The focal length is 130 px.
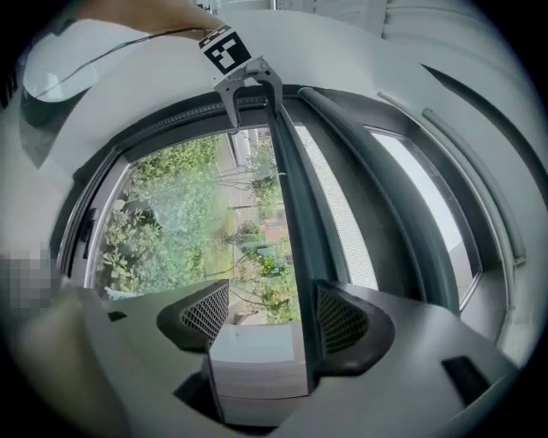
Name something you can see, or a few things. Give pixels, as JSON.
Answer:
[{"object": "bar", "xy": [294, 214]}]

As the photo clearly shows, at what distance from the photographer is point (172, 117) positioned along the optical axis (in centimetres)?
31.2

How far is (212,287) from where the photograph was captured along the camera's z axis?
0.07m

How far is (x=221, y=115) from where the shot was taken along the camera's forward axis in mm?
350

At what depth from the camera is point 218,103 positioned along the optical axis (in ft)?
1.02

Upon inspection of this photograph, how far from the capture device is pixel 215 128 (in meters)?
0.36

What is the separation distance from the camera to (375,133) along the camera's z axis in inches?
16.08
